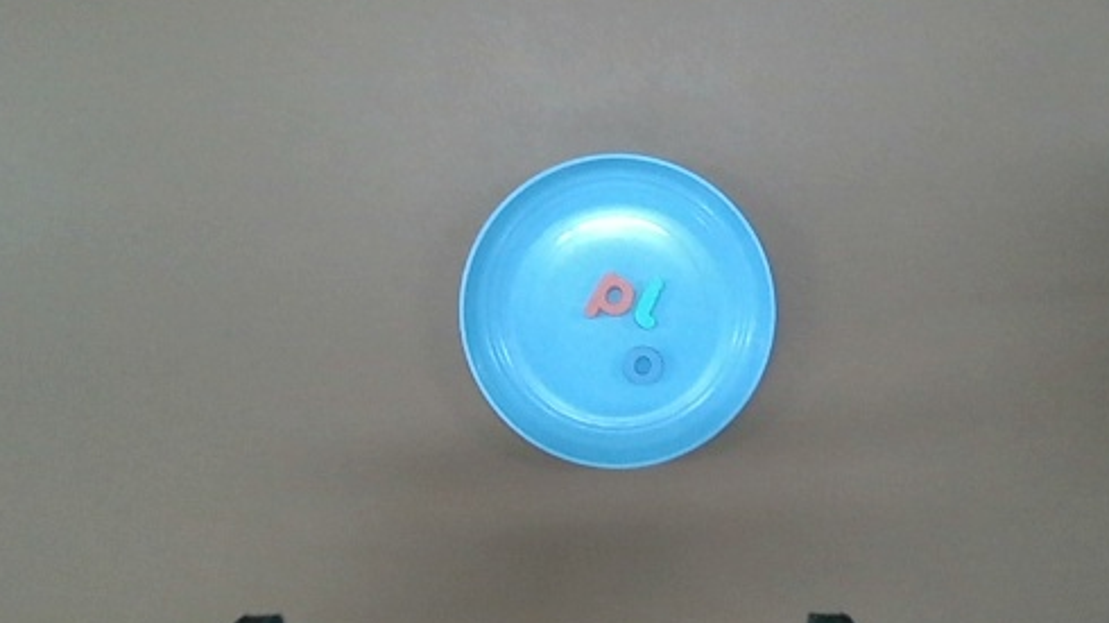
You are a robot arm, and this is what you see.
Q1. Determine whether the blue plate @ x=542, y=372 is narrower than 38 centimetres.
A1. Yes

Q2. So how far away from us is the blue plate @ x=542, y=372 in this picture? Answer in a sentence.
A2. The depth is 56.8 centimetres.

